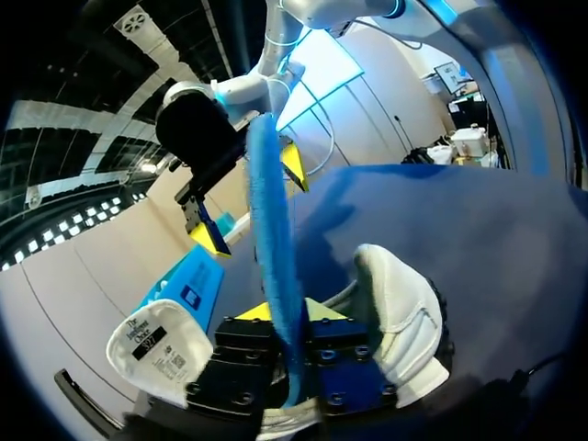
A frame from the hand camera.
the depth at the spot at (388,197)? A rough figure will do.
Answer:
Around 37 centimetres
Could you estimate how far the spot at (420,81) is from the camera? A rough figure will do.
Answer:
Around 160 centimetres
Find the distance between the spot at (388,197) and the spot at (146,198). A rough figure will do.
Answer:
Around 308 centimetres
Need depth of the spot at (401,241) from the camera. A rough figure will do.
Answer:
Around 25 centimetres
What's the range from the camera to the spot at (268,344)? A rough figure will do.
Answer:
Around 7 centimetres
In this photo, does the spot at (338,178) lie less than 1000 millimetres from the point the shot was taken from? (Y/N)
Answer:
Y
